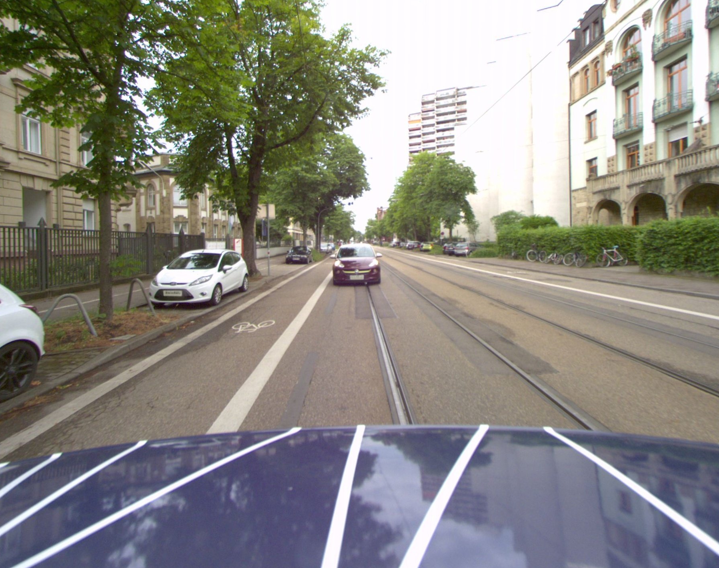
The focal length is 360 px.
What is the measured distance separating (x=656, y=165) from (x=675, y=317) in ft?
49.5

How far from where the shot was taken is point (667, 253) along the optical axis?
13221mm

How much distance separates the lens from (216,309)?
9671 mm

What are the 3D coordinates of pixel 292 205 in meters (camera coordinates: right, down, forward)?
(-5.81, -6.83, 30.85)

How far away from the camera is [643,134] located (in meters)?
20.6

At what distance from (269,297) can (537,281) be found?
999cm

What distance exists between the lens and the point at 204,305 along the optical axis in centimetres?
924

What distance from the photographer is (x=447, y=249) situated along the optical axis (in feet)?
123

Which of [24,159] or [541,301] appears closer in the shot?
[541,301]

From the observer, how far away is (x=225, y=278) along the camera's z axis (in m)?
10.3

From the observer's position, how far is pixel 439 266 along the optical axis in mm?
21975

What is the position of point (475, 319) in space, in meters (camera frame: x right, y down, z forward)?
(2.40, 0.70, 7.61)

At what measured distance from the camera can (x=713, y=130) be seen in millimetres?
16426

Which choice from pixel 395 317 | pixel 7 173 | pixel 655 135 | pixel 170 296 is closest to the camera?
pixel 395 317

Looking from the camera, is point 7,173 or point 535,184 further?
point 535,184

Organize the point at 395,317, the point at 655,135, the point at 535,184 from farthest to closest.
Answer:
the point at 535,184 > the point at 655,135 > the point at 395,317

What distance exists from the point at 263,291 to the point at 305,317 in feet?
18.2

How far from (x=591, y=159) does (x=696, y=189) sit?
9701 millimetres

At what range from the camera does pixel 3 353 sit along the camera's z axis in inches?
156

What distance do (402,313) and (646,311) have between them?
17.8 feet

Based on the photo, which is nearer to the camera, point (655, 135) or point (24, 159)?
point (24, 159)

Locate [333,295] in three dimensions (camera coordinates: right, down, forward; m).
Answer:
(-0.80, 0.33, 11.34)

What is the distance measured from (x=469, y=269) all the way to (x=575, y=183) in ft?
48.9
